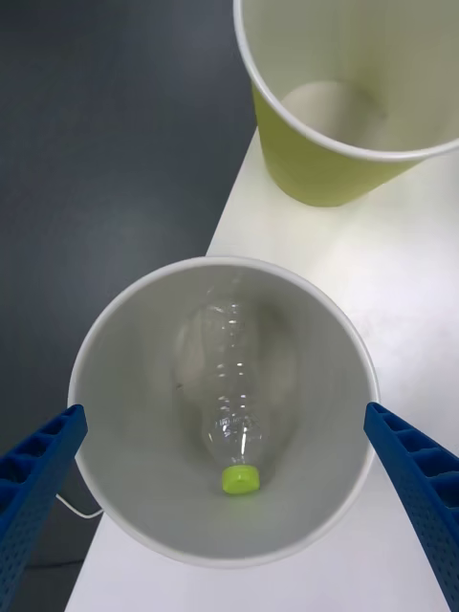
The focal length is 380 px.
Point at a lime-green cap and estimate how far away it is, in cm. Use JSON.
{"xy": [233, 479], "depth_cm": 30.5}
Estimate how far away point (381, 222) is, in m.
0.46
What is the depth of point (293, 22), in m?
0.36
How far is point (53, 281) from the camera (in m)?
1.22
